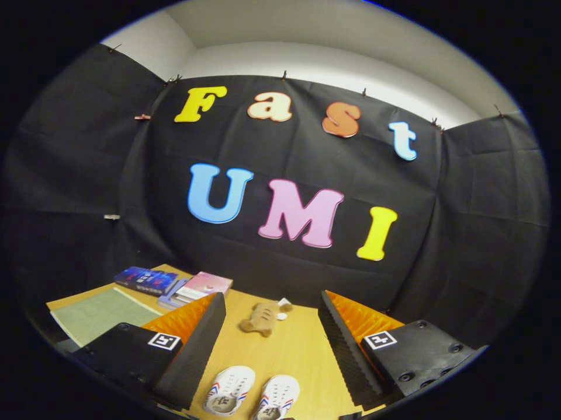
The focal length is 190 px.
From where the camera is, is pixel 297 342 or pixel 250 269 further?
pixel 250 269

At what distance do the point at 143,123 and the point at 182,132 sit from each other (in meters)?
0.414

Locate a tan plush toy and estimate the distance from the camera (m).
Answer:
(260,318), 0.584 m

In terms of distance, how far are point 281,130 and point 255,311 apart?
1015 mm

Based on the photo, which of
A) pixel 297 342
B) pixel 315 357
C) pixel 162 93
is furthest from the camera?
pixel 162 93

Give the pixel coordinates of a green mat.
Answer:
(95, 314)

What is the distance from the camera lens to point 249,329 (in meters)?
0.540

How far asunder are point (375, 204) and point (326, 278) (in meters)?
0.529

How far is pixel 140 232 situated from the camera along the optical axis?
3.300 ft

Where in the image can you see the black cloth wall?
[72, 175]

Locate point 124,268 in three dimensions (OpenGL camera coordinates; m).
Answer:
(-1.041, -0.433, -0.911)

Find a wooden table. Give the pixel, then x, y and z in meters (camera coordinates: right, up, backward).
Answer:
(294, 356), at (0.049, -0.528, -0.430)

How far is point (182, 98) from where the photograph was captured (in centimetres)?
102.5

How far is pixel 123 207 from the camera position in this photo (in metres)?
0.964

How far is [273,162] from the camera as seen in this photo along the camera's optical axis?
3.203ft

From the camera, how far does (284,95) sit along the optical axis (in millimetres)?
996

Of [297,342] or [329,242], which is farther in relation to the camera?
[329,242]

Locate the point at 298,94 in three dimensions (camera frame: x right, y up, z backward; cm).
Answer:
(11.5, 83.6, -99.4)

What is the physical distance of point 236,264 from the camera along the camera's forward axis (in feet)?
3.181

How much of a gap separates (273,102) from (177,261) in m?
1.273

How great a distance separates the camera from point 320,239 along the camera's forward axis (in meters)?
0.954
